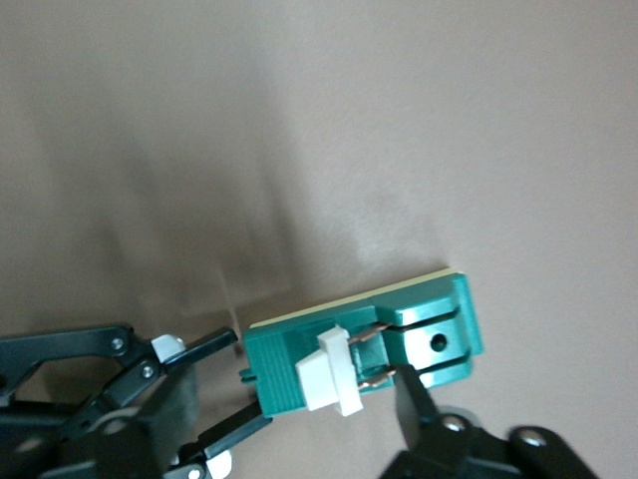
Getting the TCP in line with the narrow dark green load switch at pixel 331,353 takes 15 mm right and 9 mm up.
The fingertips would come level with the narrow dark green load switch at pixel 331,353 after a forward move of 7 mm.
